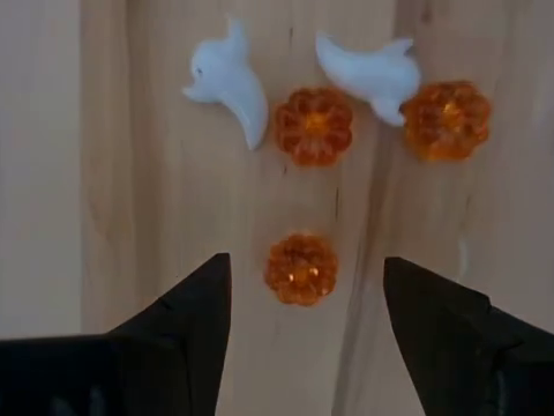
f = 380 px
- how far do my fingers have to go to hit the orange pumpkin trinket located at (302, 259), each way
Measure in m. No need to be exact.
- left by 0.01 m, up by 0.00 m, forward by 0.01 m
